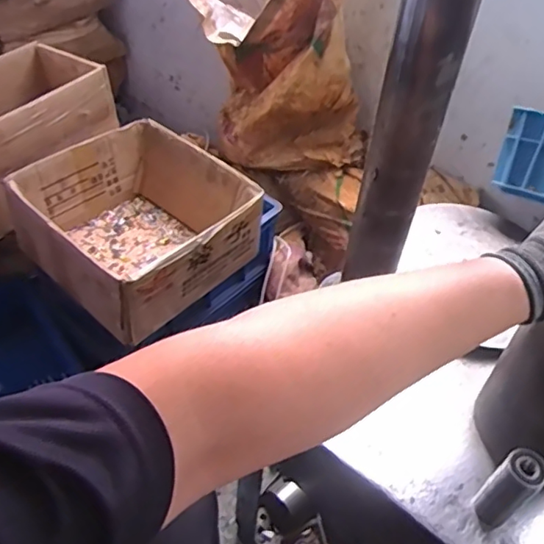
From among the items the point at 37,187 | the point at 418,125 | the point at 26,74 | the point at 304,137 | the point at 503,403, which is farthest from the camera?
the point at 304,137

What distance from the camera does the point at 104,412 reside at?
28.1 cm

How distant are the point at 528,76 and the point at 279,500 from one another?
2.943ft

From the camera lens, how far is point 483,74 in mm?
1080

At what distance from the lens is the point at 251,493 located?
840 mm

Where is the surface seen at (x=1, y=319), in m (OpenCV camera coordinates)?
(-0.520, 0.089, 1.108)

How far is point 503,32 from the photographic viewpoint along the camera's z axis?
1020mm

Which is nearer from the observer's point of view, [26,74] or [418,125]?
[418,125]

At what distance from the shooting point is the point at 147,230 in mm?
1014

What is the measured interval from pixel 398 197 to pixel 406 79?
0.129 m

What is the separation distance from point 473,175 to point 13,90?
949mm

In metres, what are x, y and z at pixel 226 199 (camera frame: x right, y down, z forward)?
(-0.078, -0.126, 0.967)

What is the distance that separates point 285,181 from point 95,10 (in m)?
0.799

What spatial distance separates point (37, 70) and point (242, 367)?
1.004 metres

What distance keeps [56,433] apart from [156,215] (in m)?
0.806

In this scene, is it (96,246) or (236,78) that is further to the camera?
(236,78)

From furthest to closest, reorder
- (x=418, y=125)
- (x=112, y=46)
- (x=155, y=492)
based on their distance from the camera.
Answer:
(x=112, y=46) → (x=418, y=125) → (x=155, y=492)

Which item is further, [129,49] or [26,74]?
[129,49]

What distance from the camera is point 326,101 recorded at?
1.171 metres

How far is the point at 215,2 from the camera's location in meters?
1.125

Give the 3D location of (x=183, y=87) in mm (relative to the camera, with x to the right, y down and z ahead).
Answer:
(-261, -547, 1633)

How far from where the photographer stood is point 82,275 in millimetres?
789

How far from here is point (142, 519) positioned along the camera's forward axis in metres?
0.290
